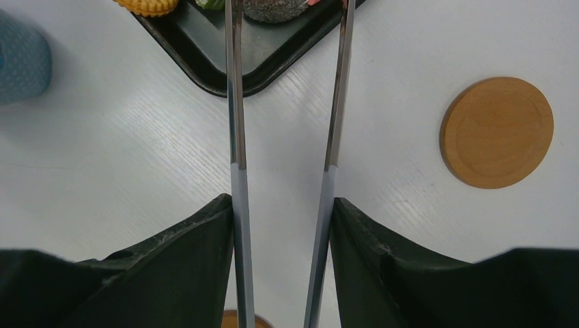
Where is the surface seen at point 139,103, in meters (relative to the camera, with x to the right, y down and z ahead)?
(-0.113, -0.045, 0.224)

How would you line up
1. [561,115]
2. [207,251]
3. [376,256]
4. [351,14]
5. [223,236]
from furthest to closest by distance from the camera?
1. [561,115]
2. [351,14]
3. [223,236]
4. [207,251]
5. [376,256]

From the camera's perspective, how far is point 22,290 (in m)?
0.033

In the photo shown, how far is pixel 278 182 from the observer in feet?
0.789

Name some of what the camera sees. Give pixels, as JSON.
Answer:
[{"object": "dark chocolate roll", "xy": [273, 8]}]

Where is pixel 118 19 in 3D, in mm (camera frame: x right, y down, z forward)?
(-123, -104, 212)

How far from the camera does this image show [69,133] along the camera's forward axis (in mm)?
227

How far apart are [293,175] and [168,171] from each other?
10.0 cm

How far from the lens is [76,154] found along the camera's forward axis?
230mm

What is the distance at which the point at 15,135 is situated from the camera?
0.226 meters

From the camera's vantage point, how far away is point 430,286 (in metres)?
0.048

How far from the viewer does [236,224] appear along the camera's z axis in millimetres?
131

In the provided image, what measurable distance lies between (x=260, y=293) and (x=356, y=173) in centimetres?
13.5

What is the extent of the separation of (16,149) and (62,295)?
0.868ft

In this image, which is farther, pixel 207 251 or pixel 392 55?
pixel 392 55

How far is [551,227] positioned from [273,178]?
0.817 feet

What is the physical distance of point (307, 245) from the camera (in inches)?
9.95
